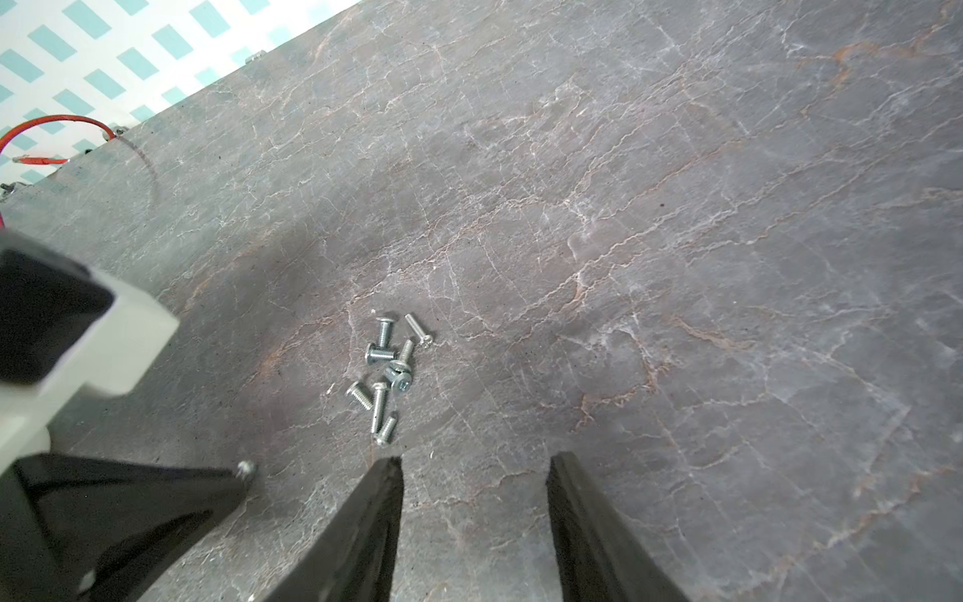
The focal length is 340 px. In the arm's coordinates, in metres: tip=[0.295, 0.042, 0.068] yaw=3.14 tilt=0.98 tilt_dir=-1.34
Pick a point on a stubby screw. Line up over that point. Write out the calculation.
Stubby screw: at (379, 385)
Spot straight below the gripper: (520, 482)
Error right in the image ≈ -0.071 m
Error up in the image ≈ 0.041 m
Image right, in the arm's axes = (cos(yaw), sin(yaw)) = (cos(3.14), sin(3.14)) = (-1.000, 0.002)
Image up, in the arm's axes = (-sin(yaw), cos(yaw)) = (-0.002, -1.000)
Move = error right × image right + error up × image up = -0.071 × (-1.000, 0.002) + 0.041 × (-0.002, -1.000) = (0.071, -0.041) m
Goal = tip + move = (0.295, 0.042) + (0.071, -0.041) = (0.366, 0.001) m
Length of the move = √(0.071² + (-0.041)²) = 0.082 m
Lined up before moving (within 0.02 m)? 0.082 ≥ 0.02, so no
